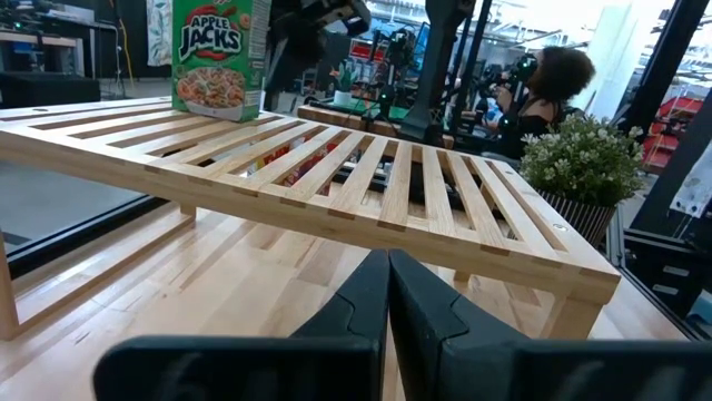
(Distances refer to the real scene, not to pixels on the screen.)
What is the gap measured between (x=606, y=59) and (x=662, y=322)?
4.080 m

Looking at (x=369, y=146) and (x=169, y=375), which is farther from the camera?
(x=369, y=146)

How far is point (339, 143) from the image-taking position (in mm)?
376

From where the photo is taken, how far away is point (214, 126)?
0.311m

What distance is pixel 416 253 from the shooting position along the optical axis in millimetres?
196

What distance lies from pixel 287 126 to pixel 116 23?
179.66 inches

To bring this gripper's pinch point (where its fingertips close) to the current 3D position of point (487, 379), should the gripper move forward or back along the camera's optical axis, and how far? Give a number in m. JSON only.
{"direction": "back", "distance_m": 0.065}

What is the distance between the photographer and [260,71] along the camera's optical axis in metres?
0.358

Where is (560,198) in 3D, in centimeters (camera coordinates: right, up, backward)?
(31.0, 0.7, -55.0)

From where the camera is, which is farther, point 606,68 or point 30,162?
point 606,68

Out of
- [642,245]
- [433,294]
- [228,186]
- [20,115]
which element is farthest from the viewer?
[642,245]

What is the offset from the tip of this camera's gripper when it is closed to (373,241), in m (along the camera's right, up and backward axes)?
(-0.002, -0.002, -0.088)

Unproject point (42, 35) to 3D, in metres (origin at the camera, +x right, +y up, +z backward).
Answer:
(-2.574, 1.370, -2.907)

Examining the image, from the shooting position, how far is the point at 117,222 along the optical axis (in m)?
0.460

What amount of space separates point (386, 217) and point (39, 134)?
21.8 cm

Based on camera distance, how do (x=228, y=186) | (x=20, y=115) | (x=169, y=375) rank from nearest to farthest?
(x=169, y=375)
(x=228, y=186)
(x=20, y=115)

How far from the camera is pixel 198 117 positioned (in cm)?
33.1

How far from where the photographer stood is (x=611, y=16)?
11.581 feet

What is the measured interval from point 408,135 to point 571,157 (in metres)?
0.293

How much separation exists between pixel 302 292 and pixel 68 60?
13.569 ft

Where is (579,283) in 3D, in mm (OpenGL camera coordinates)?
(115, -42, -187)

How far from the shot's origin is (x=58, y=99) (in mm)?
2702

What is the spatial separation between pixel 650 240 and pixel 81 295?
97.0 cm

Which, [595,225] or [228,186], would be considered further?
[595,225]

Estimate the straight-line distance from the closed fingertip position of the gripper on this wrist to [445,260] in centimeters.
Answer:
9.3

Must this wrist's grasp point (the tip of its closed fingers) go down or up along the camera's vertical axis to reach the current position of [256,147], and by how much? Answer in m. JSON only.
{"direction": "up", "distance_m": 0.063}

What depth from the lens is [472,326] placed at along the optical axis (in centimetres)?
6.1
